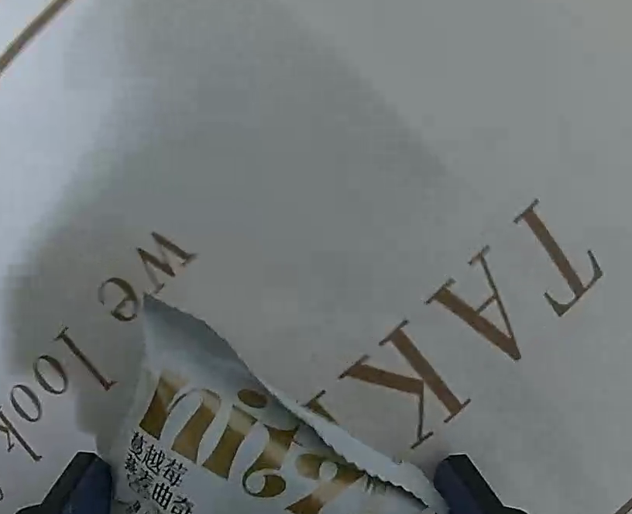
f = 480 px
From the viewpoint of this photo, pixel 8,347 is 109 mm away.
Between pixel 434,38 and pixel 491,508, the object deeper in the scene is pixel 434,38.
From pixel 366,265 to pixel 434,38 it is 61 mm.
